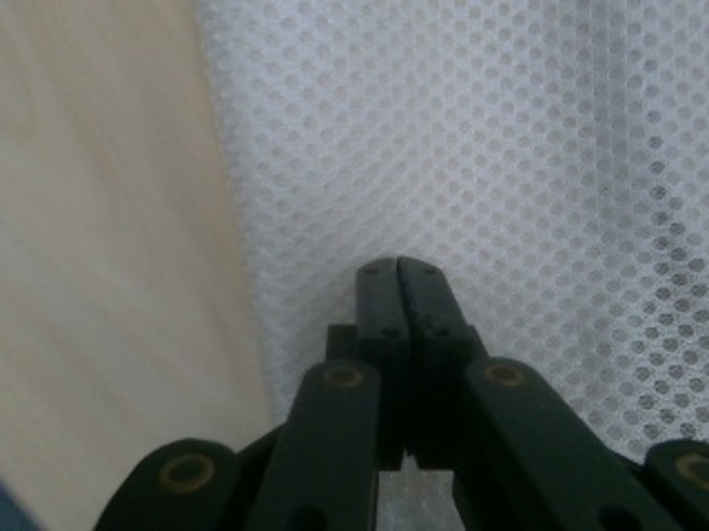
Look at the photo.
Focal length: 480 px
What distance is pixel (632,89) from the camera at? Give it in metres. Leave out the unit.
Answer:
0.098
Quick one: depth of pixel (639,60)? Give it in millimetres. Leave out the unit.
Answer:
104
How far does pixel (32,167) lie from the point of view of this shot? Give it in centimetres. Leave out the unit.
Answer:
11.5
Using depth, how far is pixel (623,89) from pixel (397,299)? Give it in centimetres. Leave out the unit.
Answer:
6.3
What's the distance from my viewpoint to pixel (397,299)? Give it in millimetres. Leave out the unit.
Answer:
86
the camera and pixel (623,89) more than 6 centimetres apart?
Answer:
Yes
